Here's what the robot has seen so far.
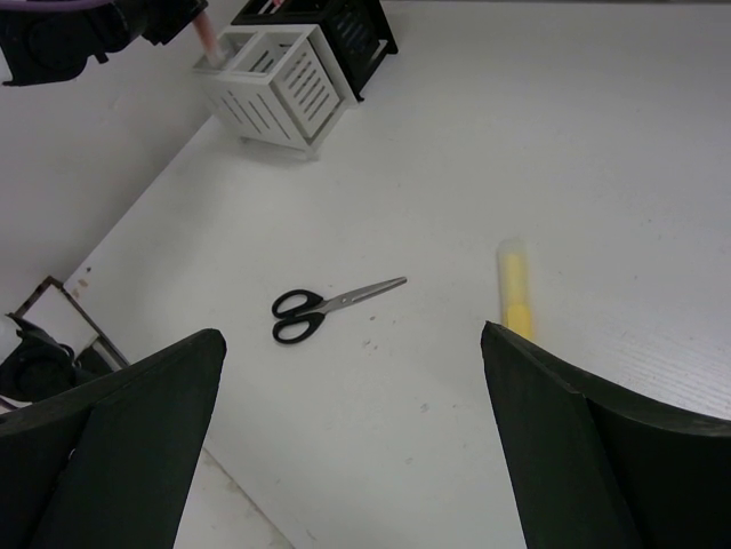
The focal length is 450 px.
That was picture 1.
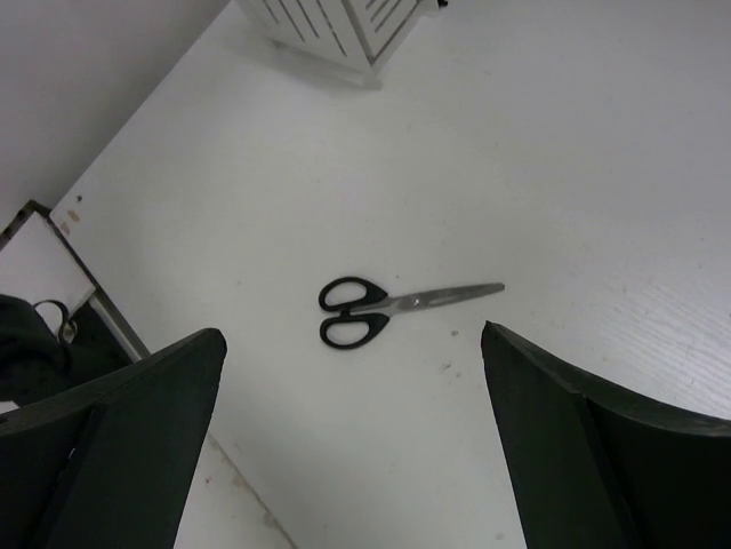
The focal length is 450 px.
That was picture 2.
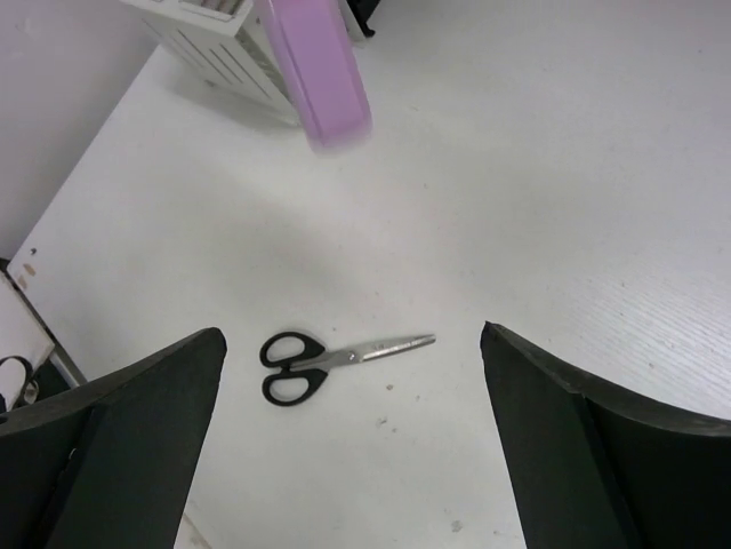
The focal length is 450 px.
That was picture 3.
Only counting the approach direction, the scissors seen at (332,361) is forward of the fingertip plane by 0.110 m.
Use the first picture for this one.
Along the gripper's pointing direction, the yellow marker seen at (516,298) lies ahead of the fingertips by 0.161 m.
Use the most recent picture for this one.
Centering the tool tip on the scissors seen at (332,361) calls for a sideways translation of 0.025 m to the left.
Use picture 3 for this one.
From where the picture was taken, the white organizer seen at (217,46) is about 0.383 m away.
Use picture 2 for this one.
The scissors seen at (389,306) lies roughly 0.232 m from the fingertips.
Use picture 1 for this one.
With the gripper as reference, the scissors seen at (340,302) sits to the left.
